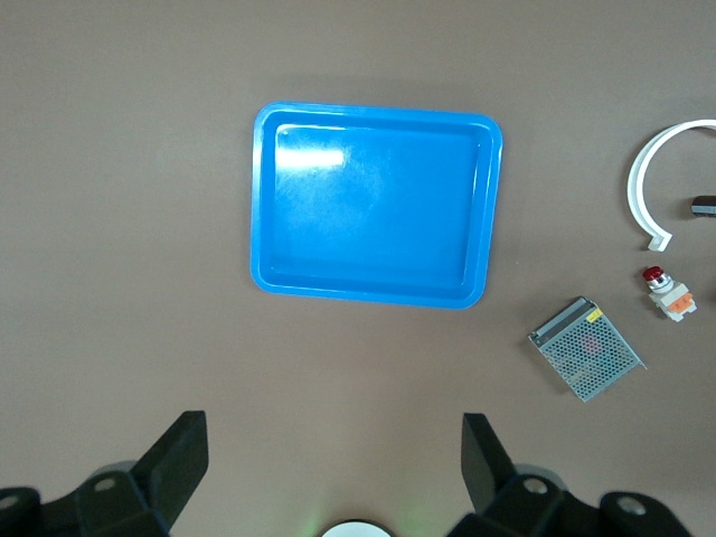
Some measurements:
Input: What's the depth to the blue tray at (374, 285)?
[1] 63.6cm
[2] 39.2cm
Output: 1
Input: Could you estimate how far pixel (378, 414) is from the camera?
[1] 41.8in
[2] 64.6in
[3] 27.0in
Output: 3
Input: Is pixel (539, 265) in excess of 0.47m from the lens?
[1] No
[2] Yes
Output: 2
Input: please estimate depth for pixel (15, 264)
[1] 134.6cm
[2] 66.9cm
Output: 2
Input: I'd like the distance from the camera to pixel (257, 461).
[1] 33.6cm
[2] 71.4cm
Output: 2
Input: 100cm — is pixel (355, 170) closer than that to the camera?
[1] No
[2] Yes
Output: 2
